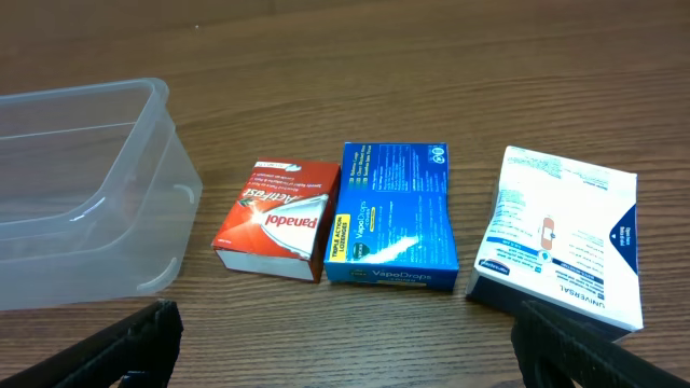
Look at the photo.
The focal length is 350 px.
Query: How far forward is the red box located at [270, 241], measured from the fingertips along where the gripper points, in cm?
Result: Close to 12.2 cm.
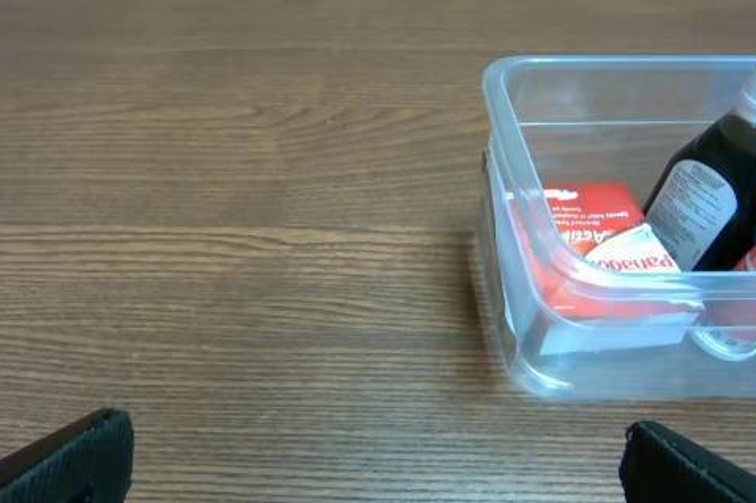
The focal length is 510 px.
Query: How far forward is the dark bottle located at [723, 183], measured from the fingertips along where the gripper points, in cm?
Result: Close to 14.8 cm.
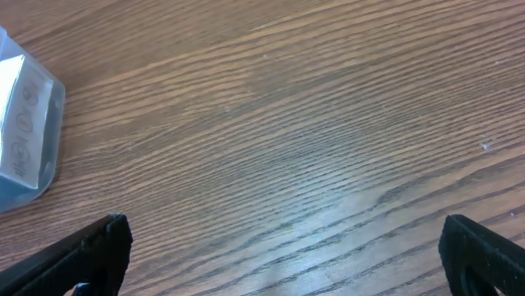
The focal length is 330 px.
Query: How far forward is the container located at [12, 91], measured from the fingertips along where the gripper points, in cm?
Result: Close to 14.3 cm.
